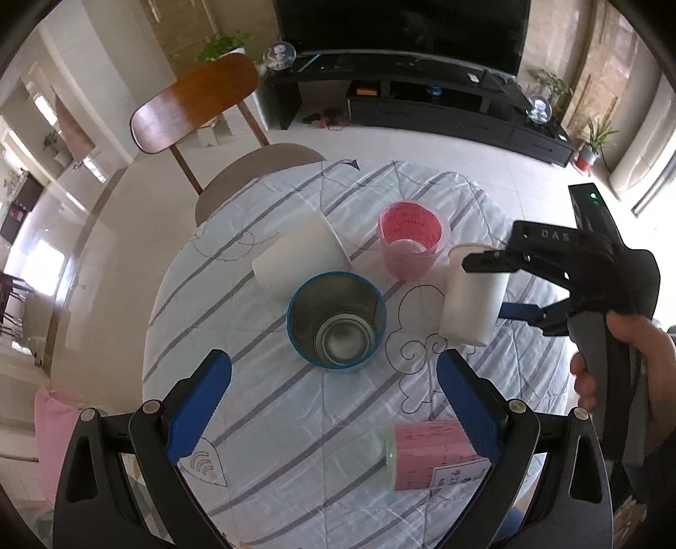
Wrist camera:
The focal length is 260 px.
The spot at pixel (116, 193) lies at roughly 164.0 centimetres from the camera.
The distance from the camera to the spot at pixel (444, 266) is 27.6 centimetres.
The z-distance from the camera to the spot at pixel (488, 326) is 19.9 centimetres.
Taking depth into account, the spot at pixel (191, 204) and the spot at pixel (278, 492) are 158.3 centimetres apart.
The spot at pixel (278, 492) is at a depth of 19.8 centimetres.
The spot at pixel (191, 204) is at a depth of 138.4 centimetres.
